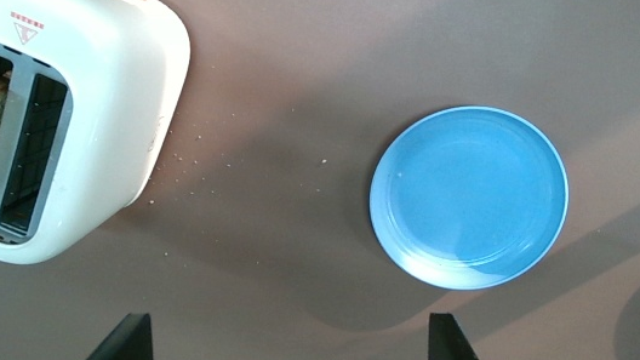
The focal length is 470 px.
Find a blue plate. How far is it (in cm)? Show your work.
Location: (469, 195)
Edge pixels: (370, 198), (567, 198)
Size in the image = 567 − 370 = 197 px
True size ≈ 20.0 cm
Depth = focal length × true size / size in the image = 470 × 20.0 / 197 = 47.7 cm
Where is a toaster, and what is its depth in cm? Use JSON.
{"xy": [92, 52], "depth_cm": 32.2}
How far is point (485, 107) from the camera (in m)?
0.458
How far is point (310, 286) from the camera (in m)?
0.540
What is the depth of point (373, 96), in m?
0.482
